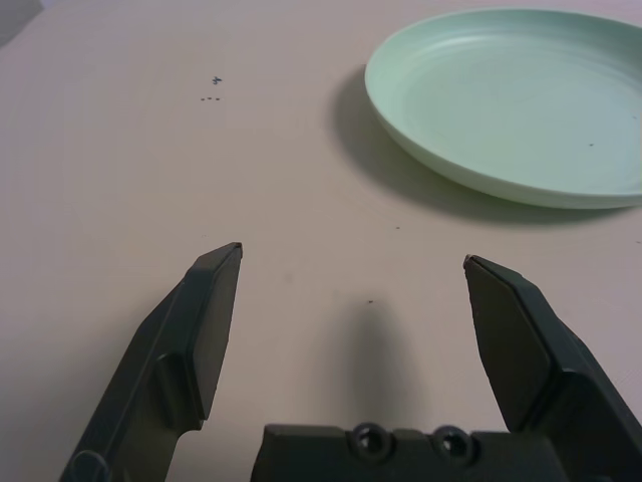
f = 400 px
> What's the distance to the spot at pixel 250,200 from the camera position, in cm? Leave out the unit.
21.4
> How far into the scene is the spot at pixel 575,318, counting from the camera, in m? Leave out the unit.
0.151
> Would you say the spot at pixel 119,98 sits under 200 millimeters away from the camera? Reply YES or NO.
NO
